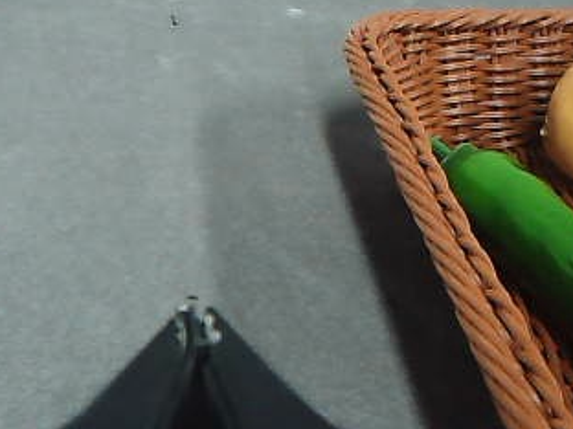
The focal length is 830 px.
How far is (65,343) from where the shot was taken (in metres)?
0.280

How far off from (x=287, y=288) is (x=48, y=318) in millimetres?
87

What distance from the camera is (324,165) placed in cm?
37.8

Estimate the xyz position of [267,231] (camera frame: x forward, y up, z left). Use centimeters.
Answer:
(33.7, -0.7, 0.8)

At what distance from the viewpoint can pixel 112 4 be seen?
50.1 centimetres

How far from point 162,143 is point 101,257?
8.4 cm

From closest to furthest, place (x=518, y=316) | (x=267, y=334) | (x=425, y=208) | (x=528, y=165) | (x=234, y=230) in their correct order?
(x=518, y=316)
(x=425, y=208)
(x=267, y=334)
(x=234, y=230)
(x=528, y=165)

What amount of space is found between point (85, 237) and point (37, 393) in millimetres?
79

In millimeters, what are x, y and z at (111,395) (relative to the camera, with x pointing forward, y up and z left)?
(100, -22, 21)

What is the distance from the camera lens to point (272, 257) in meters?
0.325

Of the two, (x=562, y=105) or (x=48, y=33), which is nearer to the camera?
(x=562, y=105)

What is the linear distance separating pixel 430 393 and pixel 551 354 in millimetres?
41

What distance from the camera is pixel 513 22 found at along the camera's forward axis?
37.1 cm

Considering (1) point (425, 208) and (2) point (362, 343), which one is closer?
(1) point (425, 208)

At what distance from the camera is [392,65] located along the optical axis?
1.149 ft

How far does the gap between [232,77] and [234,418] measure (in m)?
0.356

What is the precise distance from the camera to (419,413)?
272 millimetres

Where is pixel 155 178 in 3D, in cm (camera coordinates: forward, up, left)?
(36.0, 1.6, 5.7)

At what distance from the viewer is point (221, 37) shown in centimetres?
47.5

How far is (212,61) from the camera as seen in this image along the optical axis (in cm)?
45.2

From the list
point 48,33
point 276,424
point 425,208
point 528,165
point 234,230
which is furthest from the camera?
point 48,33

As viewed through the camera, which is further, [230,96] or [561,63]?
[230,96]

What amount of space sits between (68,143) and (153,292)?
0.354 ft
